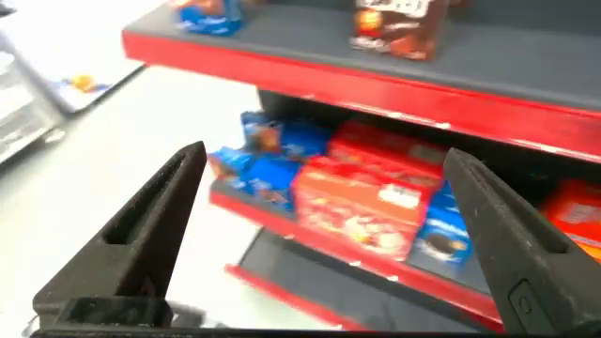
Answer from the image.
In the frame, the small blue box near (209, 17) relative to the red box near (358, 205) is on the left.
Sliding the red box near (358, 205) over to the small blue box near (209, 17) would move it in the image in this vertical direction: up.
